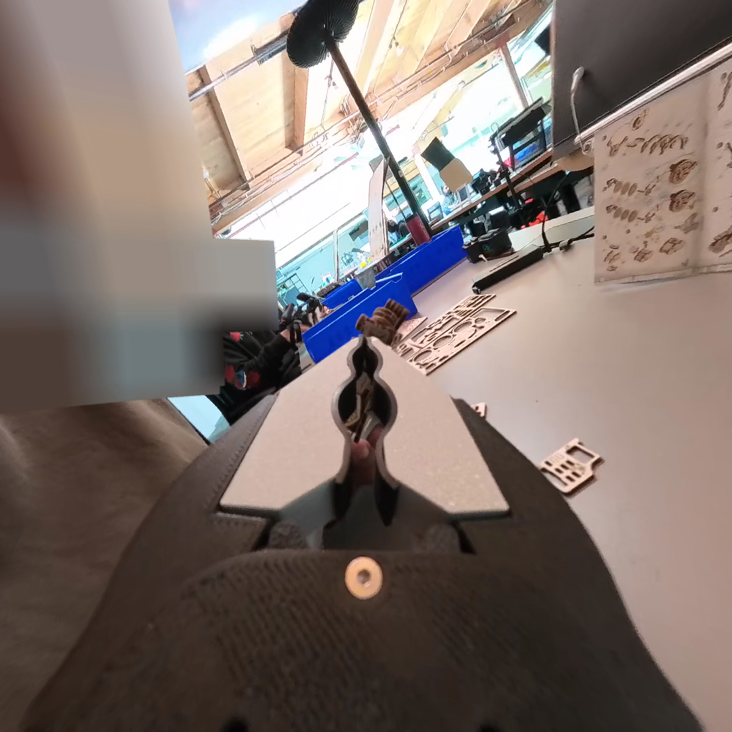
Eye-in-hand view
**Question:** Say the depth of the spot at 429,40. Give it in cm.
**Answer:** 479.0

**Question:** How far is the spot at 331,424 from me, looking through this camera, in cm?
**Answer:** 8.5

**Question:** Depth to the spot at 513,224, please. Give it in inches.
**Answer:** 95.8

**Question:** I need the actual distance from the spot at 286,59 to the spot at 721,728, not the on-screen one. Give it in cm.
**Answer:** 537.3

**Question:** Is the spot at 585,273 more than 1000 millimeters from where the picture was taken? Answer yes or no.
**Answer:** No

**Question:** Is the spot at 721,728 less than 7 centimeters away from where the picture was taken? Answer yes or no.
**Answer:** No

